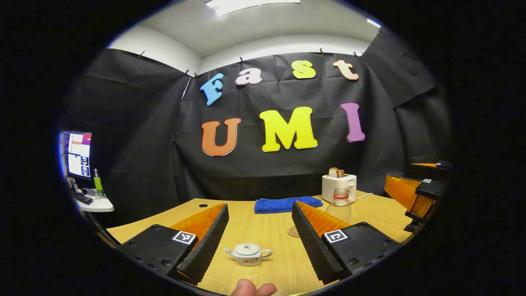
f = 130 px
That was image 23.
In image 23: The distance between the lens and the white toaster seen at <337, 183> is 20 inches.
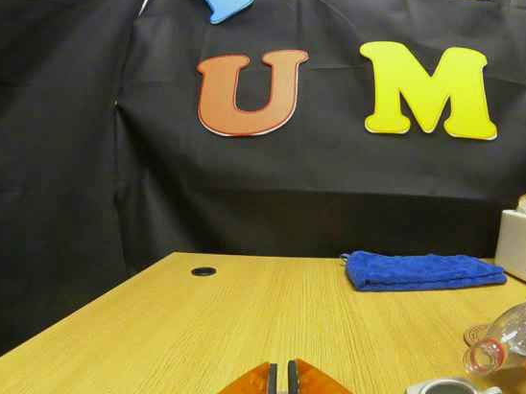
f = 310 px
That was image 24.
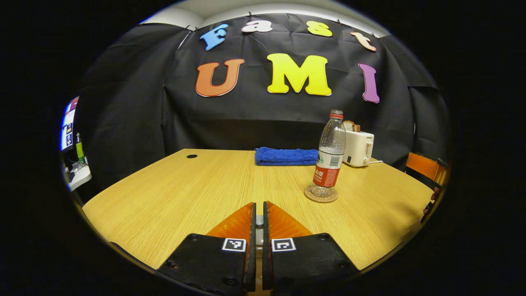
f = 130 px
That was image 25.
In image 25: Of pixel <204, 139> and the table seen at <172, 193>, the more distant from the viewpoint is pixel <204, 139>.
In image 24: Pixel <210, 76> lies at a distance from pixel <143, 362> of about 32 inches.
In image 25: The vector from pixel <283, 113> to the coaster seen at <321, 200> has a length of 20 inches.
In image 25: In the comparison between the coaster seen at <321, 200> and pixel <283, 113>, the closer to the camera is the coaster seen at <321, 200>.
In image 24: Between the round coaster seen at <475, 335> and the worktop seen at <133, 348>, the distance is 17 inches.
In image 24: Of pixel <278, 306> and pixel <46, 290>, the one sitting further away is pixel <46, 290>.
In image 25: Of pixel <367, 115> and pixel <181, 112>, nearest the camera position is pixel <367, 115>.
